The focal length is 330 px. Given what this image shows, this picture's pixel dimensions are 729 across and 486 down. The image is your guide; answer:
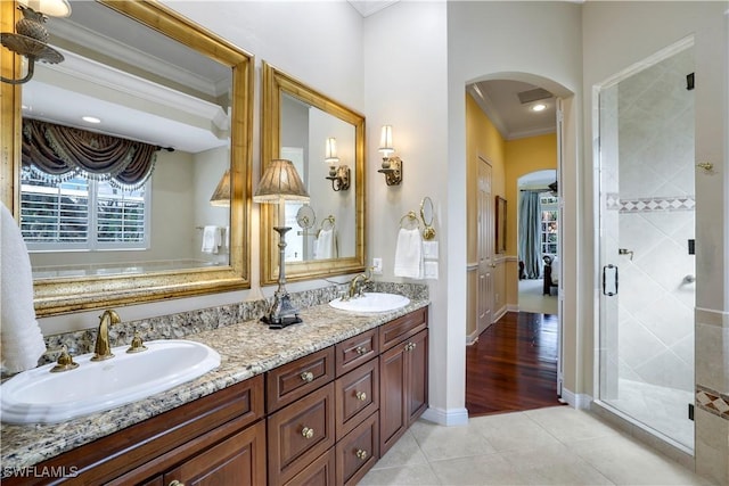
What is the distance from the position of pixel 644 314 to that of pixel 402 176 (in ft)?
7.54

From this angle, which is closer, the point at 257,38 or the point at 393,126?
the point at 257,38

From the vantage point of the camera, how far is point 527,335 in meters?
4.30

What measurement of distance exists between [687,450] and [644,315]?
1089 millimetres

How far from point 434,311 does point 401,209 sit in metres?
0.80

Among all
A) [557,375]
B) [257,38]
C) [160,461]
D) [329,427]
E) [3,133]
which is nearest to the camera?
[160,461]

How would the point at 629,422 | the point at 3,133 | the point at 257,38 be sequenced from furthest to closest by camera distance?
the point at 629,422, the point at 257,38, the point at 3,133

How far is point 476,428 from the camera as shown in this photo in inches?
89.4

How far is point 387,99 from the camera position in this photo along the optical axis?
8.55 feet

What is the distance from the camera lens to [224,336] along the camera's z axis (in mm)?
1459

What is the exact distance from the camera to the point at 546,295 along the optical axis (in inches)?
282

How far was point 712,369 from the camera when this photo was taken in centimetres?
177

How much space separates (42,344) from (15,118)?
2.46ft

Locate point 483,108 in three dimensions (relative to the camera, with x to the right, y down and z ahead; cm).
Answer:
(164, -186, 451)

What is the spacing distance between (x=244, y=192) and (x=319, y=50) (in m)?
1.25

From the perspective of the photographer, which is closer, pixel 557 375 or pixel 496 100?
pixel 557 375

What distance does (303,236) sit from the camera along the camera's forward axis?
221cm

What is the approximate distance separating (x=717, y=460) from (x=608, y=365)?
0.80 m

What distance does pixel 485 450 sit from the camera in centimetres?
204

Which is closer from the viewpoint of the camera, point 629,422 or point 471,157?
point 629,422

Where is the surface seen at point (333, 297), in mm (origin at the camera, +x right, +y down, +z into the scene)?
(-225, 392, 2338)

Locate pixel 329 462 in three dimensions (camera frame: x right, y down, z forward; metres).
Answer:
(-0.16, 1.01, 1.50)

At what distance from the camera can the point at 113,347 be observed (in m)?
1.21
